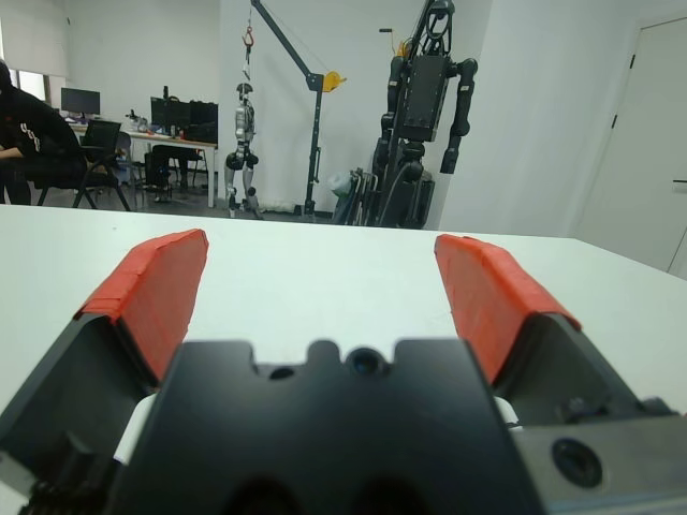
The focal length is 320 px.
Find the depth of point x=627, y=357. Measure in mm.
Looks like 313 mm.
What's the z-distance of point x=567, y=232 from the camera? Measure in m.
About 2.702 m.
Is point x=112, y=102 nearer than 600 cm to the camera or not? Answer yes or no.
Yes
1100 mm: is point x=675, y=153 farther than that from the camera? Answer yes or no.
Yes
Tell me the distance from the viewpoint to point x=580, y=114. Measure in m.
Estimated at 2.403 m.
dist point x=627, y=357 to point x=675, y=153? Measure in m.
Best guess: 2.693 m.
